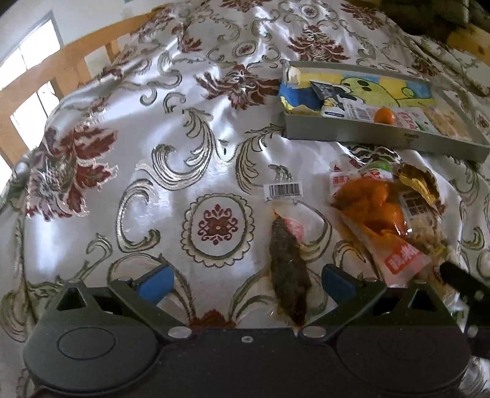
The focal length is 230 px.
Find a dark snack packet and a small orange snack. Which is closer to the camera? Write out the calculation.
Dark snack packet: at (290, 278), depth ≈ 15.8 cm
Small orange snack: at (385, 116), depth ≈ 25.1 cm
Compare the depths: 15.8 < 25.1
Closer to the camera: dark snack packet
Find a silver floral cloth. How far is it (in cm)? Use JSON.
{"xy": [152, 163], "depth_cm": 20.7}
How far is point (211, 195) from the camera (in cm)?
21.7
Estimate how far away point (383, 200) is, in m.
0.173
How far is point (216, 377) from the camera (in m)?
0.043
